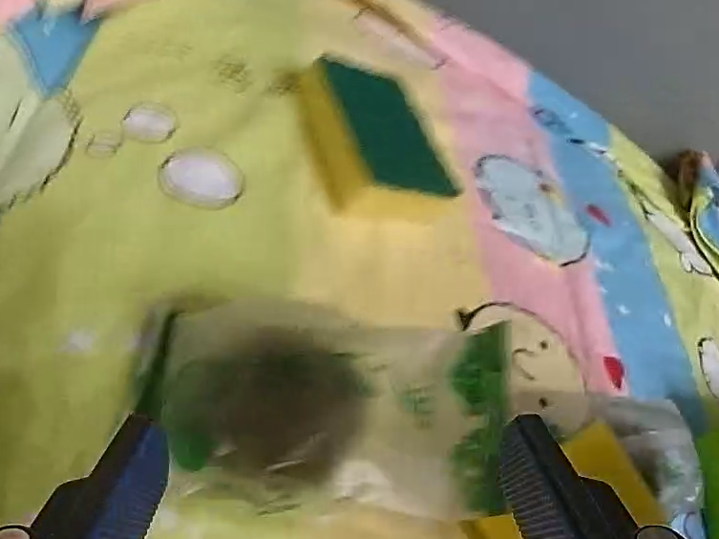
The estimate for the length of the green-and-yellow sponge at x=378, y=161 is 3.8 in.
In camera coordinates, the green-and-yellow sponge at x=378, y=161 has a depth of 11.0 in.
